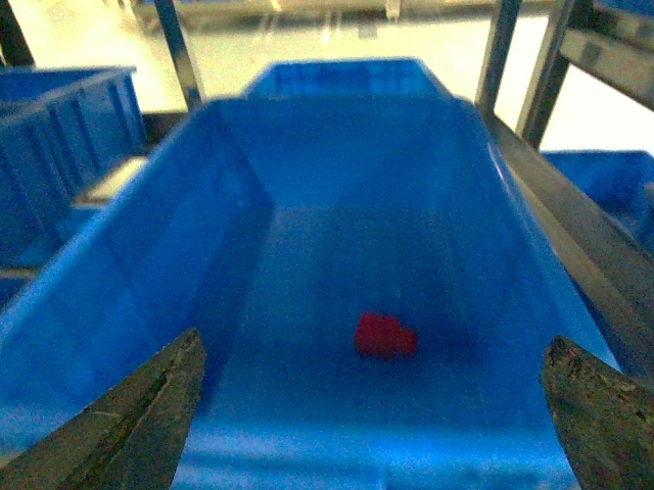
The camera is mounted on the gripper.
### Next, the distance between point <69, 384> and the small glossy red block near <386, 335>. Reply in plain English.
The Euclidean distance from point <69, 384> to the small glossy red block near <386, 335> measures 259 mm.

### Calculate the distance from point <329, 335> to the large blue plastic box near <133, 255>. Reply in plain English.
From point <329, 335> to the large blue plastic box near <133, 255> it is 204 mm.

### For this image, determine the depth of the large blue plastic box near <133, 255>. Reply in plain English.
The large blue plastic box near <133, 255> has a depth from the camera of 333 mm.

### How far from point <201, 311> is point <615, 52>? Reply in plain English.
The 3D distance between point <615, 52> and point <201, 311> comes to 752 mm.

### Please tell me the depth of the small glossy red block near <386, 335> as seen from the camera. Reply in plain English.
Looking through the camera, the small glossy red block near <386, 335> is about 399 mm away.

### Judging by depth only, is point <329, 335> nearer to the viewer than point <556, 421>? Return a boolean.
False

